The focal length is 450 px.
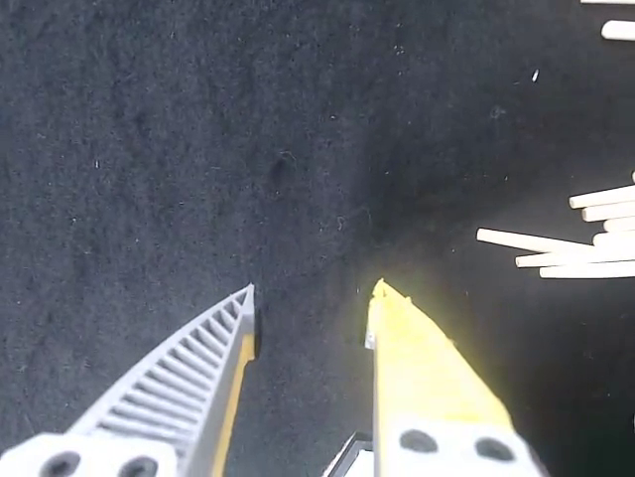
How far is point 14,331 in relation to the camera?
0.683 feet

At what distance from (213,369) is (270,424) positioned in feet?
0.375

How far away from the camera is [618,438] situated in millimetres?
176

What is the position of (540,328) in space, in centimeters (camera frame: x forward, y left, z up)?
(17.5, -9.0, -3.7)

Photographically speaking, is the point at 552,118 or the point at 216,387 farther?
the point at 552,118

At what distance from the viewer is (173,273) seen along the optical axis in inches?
7.62

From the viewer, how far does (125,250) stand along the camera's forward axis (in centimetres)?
19.5

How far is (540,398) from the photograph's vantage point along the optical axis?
178mm

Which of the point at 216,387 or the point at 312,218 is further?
the point at 312,218

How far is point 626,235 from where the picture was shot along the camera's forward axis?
0.164m

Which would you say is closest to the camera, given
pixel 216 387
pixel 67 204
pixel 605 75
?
pixel 216 387

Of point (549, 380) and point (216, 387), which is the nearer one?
point (216, 387)

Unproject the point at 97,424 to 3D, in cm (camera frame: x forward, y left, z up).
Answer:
(8.0, 3.7, -3.4)

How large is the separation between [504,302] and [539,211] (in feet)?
0.121

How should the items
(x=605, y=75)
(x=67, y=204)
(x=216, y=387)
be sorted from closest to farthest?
(x=216, y=387) < (x=605, y=75) < (x=67, y=204)

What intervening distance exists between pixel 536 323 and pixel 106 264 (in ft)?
0.585

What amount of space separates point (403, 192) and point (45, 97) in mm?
155

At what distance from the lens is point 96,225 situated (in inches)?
7.71

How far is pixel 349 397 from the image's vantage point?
0.190 m

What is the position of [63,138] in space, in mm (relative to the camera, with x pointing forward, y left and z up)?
(193, 103, 40)

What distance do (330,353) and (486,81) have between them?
0.121 meters

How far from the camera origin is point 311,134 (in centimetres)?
17.8

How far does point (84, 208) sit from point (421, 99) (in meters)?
0.146
